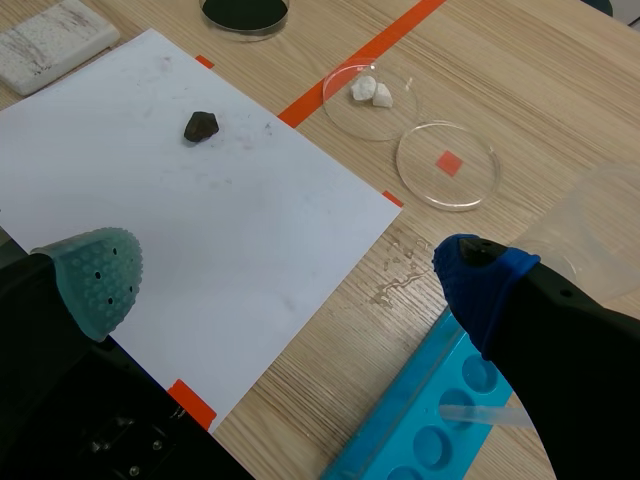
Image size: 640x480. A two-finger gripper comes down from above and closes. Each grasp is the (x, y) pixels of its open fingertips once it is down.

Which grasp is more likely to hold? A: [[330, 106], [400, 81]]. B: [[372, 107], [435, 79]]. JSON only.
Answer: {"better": "A", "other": "slips"}

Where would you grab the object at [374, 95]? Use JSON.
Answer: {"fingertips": [[325, 90], [414, 101]]}

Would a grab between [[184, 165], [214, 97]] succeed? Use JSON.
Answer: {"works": true}

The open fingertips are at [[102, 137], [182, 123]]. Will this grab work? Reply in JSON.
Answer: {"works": false, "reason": "misses"}

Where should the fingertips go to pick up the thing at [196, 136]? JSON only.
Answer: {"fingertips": [[189, 112], [212, 147]]}

